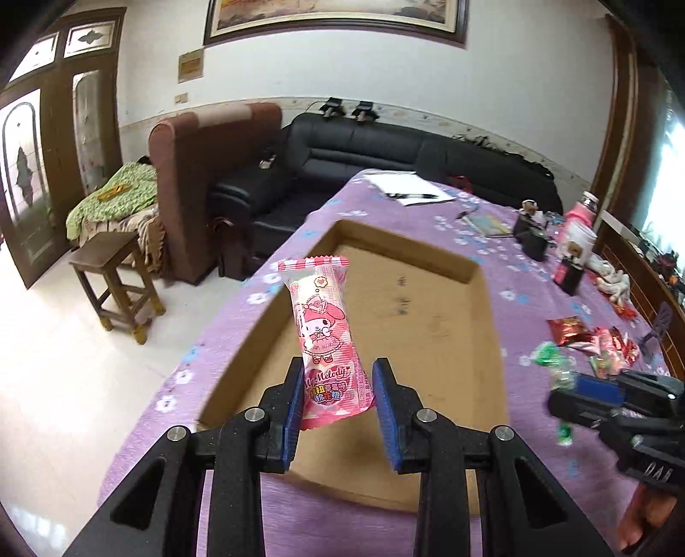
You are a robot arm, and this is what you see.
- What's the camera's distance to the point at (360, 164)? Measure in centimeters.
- That's 136.9 cm.
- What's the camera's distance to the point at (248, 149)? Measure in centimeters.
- That's 129.0 cm.
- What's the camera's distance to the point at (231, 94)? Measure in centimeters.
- That's 145.4 cm.
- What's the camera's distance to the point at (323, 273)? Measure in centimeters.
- That's 13.6 cm.
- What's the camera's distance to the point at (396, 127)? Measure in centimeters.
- That's 132.3 cm.
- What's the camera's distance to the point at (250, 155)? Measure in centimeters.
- That's 132.8 cm.
